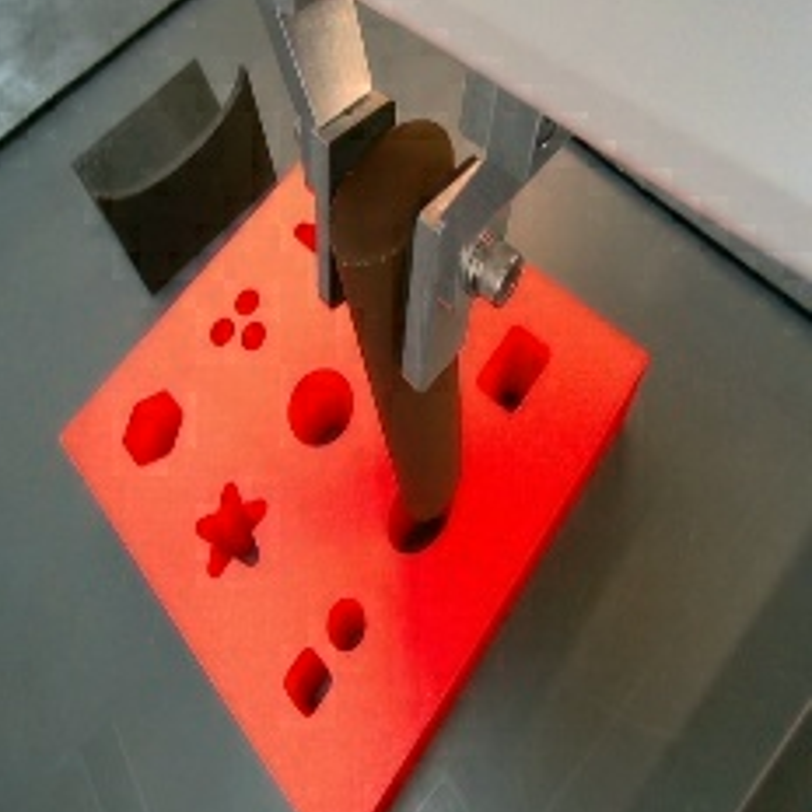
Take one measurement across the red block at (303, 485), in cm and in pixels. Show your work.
Actual span ≈ 23.3 cm
Endpoints: (119, 372), (506, 611)
Span in the image = √((506 − 119)² + (611 − 372)²) = 455 px
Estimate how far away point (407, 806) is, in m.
0.258
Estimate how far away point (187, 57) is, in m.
0.504
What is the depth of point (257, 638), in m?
0.249
